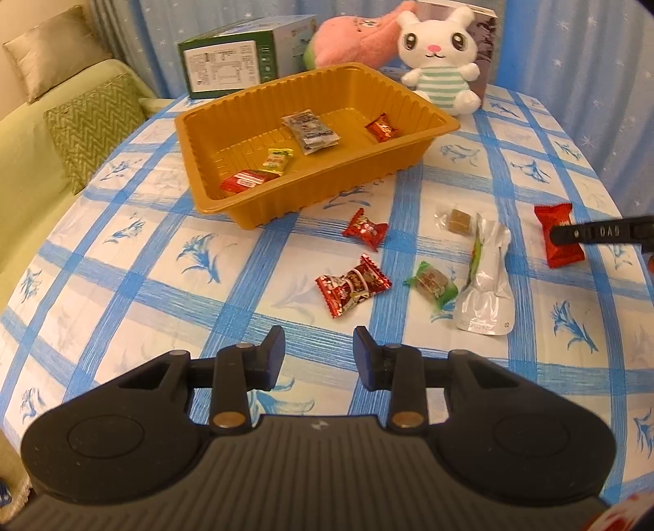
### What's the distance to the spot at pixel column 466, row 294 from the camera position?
214 millimetres

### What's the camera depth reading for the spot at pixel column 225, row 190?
293 millimetres

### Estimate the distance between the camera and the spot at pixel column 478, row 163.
339 millimetres

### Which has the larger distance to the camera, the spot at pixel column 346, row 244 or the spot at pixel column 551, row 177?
the spot at pixel column 551, row 177

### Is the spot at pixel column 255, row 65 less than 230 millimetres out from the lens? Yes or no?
no

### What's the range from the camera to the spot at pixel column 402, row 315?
228 millimetres

